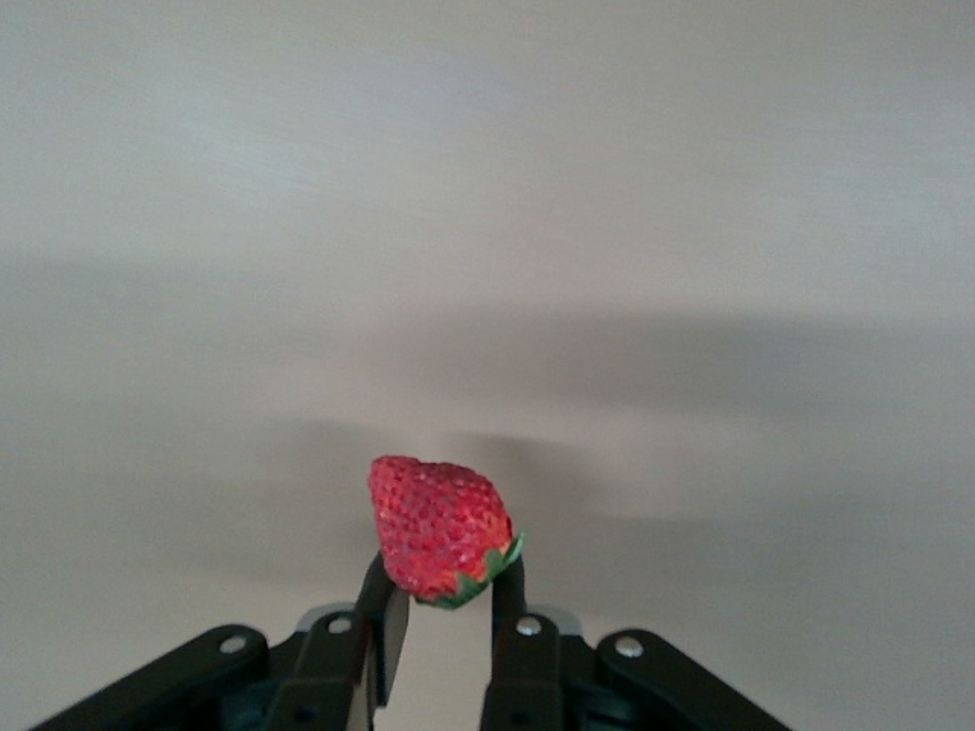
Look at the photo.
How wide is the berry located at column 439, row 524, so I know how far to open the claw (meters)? 0.031
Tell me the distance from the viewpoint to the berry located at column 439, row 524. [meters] 0.136
